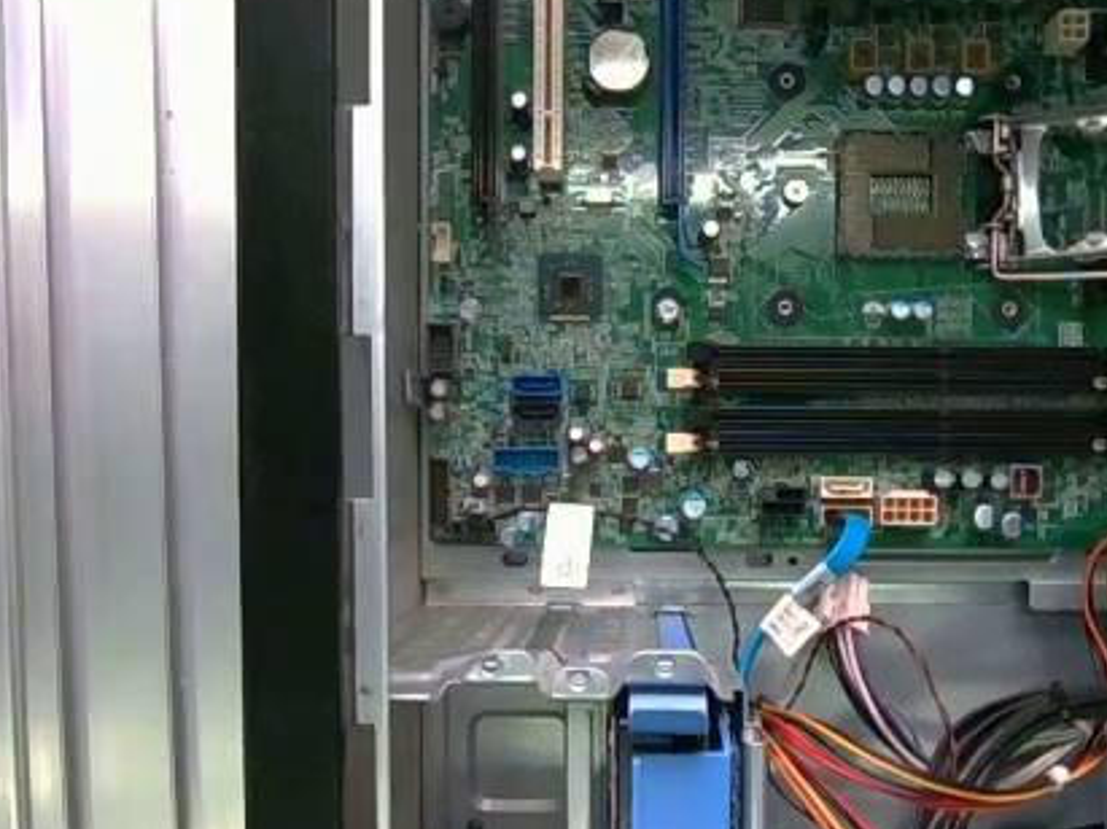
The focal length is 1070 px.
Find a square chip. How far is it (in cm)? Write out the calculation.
Position in the image: (898, 181)
Edges: (839, 196), (960, 196)
Size in the image = 960 - 839 = 121 px
Actual size ≈ 4.0 cm
Depth = focal length × actual size / size in the image = 1070 × 4.0 / 121 = 35.4 cm
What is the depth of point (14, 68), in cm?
36.9
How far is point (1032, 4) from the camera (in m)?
0.35
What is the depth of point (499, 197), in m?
0.35
